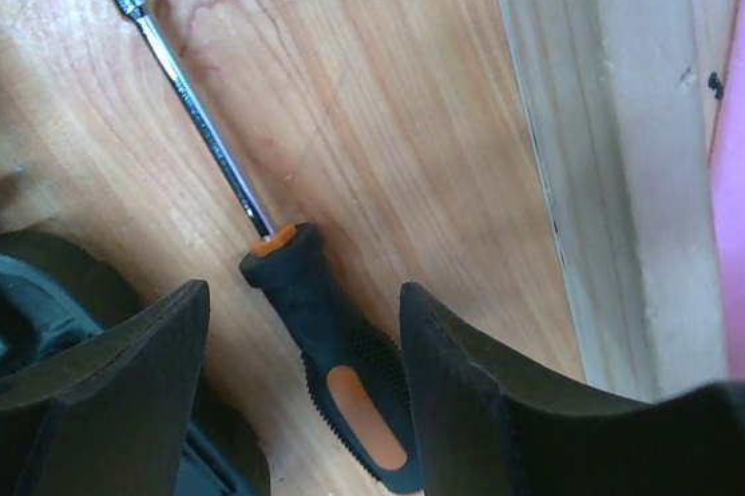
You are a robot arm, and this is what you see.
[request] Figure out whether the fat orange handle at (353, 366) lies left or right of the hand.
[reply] My answer: right.
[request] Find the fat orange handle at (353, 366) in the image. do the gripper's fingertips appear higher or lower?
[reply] The gripper's fingertips are higher in the image.
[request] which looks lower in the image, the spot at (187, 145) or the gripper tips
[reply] The gripper tips are lower in the image.
